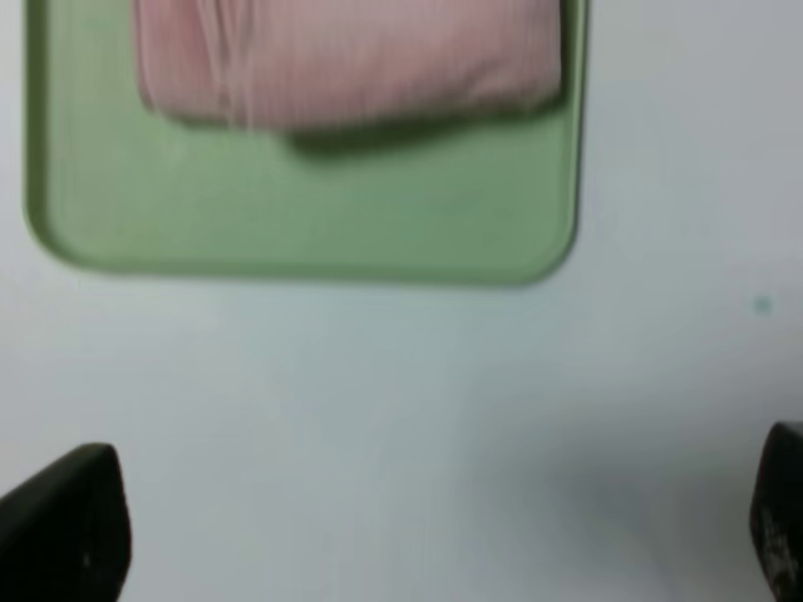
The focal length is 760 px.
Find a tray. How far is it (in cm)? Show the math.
Location: (301, 221)
Edge pixels: (25, 142), (580, 142)
Size in pixels = 580 - 25 = 555 px
Physical size ≈ 27.4 cm
Depth = focal length × physical size / size in pixels = 760 × 27.4 / 555 = 37.5 cm
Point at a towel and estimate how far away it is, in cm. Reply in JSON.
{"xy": [351, 55], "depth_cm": 31.4}
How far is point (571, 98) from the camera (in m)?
0.38
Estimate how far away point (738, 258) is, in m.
0.38
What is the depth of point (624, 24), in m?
0.37
